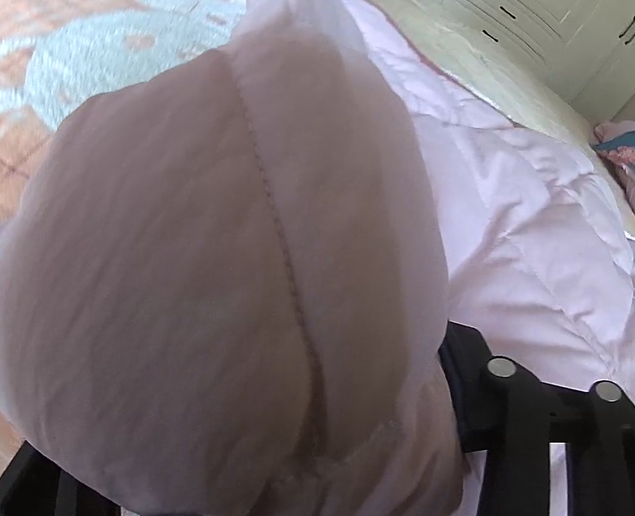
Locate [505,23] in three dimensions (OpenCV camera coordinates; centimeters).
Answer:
(118.7, -145.1, 179.8)

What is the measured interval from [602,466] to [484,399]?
0.031 metres

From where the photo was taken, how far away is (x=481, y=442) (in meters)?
0.064

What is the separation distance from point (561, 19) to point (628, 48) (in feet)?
1.908

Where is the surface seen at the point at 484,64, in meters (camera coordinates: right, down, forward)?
(0.414, -0.472, 0.769)

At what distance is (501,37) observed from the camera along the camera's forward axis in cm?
187.2

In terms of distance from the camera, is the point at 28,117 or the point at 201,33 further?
the point at 201,33

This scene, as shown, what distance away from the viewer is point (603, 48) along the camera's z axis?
165.9cm

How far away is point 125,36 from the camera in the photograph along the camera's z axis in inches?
8.63

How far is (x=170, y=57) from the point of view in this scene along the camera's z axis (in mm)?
230

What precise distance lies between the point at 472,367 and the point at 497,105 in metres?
0.660

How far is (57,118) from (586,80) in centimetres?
286.2

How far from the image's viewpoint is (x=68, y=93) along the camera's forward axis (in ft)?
0.566

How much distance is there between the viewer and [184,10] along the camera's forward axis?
271mm

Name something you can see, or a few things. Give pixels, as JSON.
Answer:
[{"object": "pale pink quilted padded coat", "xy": [524, 196]}]

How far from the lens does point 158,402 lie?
0.057m

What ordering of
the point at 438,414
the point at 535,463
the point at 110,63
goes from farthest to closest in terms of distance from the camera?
the point at 110,63, the point at 438,414, the point at 535,463

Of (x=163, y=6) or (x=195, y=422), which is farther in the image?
(x=163, y=6)
